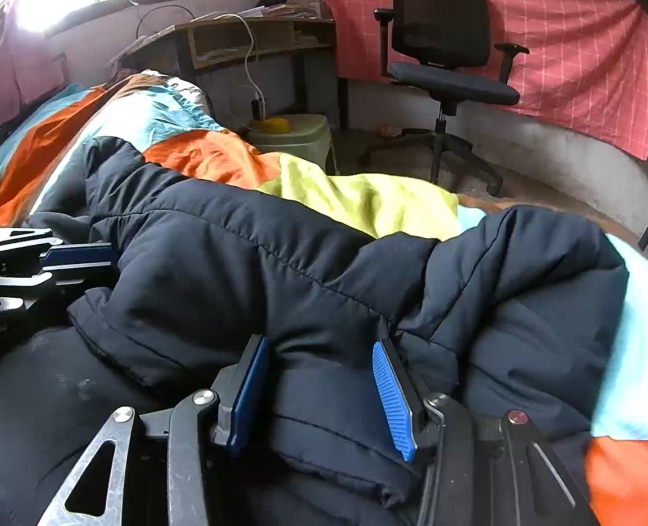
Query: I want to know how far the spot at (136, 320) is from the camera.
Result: approx. 98 millimetres
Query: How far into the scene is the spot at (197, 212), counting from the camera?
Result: approx. 131 millimetres
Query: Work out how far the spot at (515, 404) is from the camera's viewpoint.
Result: approx. 84 millimetres
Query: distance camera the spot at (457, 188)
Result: approx. 1106 millimetres
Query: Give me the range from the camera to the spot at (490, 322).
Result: approx. 107 millimetres
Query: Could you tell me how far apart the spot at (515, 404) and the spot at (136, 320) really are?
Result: approx. 162 millimetres
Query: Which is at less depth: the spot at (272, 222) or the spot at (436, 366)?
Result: the spot at (436, 366)
